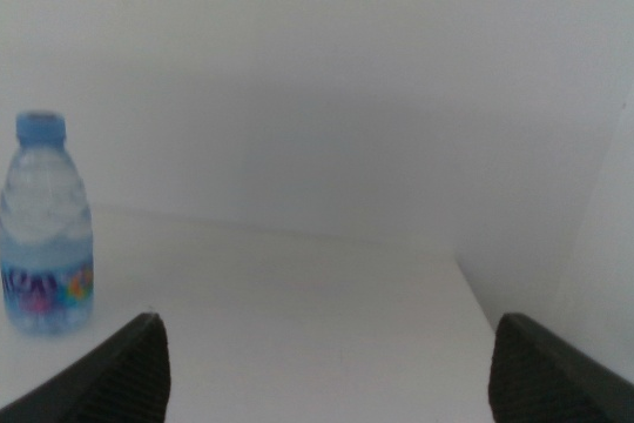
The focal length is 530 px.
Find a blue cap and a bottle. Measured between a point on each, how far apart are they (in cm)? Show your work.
Blue cap: at (40, 125), depth ≈ 36.8 cm
Bottle: at (46, 239), depth ≈ 38.4 cm
Offset across the image ≈ 7.9 cm
Depth offset = 38.4 − 36.8 = 1.6 cm
Total distance = √(offset across the image² + depth offset²) = √(7.9² + 1.6²) = 8.1 cm
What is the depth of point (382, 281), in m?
0.590
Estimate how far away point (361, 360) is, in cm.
45.0
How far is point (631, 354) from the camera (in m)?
0.526
